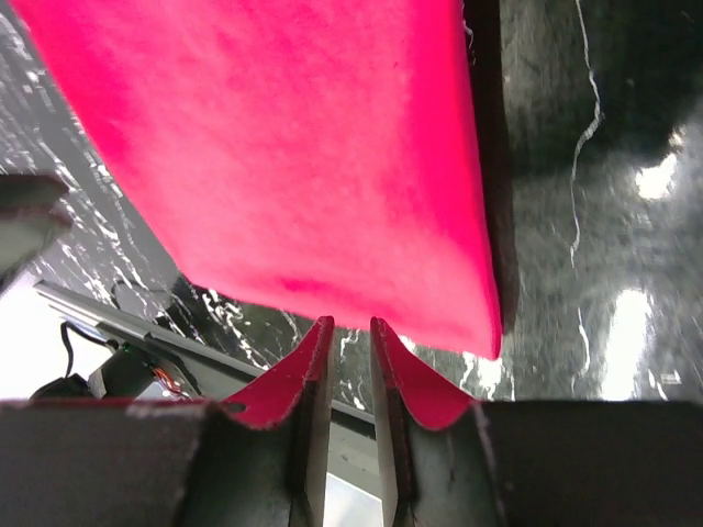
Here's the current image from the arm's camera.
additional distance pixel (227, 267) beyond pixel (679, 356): 11cm
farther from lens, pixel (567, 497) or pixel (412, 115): pixel (412, 115)
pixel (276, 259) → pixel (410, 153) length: 11cm
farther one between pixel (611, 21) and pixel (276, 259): pixel (276, 259)
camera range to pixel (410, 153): 15cm
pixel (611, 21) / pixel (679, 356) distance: 12cm
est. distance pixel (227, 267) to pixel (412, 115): 17cm
